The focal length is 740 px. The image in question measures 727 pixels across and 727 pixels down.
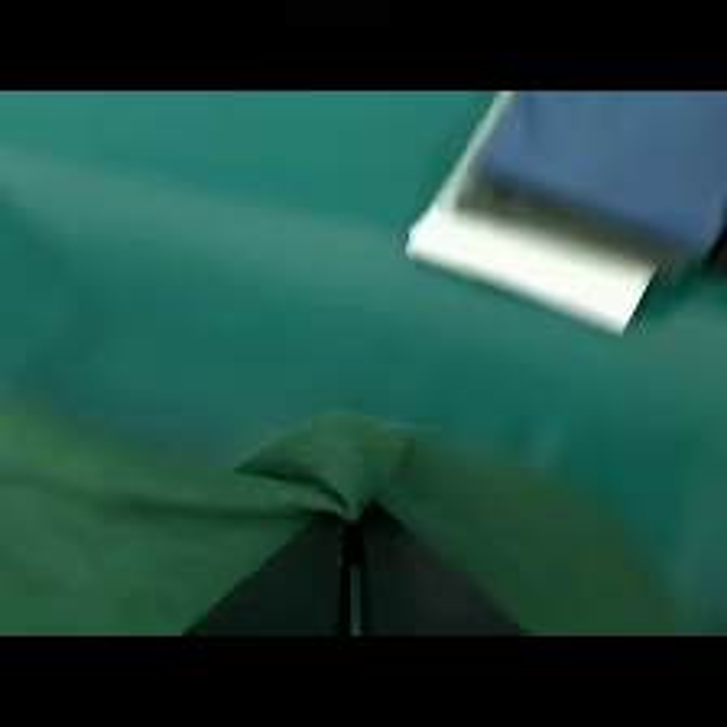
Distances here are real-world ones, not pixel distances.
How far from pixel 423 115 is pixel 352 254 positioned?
156 millimetres

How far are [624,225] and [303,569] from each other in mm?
490

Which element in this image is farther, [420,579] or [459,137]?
[459,137]

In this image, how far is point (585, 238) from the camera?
0.570 metres

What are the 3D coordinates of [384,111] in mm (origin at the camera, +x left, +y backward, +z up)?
(-62, -669, 263)

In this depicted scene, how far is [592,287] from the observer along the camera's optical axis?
56.4 centimetres

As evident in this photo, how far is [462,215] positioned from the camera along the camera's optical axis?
609mm

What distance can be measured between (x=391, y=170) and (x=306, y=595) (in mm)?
580

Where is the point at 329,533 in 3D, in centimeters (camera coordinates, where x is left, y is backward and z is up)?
(-0.3, -14.3, -2.5)

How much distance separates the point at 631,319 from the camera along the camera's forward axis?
0.550 metres

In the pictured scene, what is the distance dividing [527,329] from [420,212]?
0.460ft

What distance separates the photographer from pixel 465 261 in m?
0.593

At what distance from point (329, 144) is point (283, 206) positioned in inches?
2.95

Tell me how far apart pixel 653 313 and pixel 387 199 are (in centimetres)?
23.2

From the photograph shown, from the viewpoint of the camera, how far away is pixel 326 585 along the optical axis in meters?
0.123

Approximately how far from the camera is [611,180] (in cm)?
53.4

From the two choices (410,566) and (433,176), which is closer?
(410,566)

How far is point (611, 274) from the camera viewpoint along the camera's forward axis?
0.564m

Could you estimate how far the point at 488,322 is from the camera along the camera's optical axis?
0.569 metres

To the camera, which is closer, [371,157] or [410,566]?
[410,566]

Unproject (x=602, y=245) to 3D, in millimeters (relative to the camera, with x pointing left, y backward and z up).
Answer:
(-217, -566, 121)
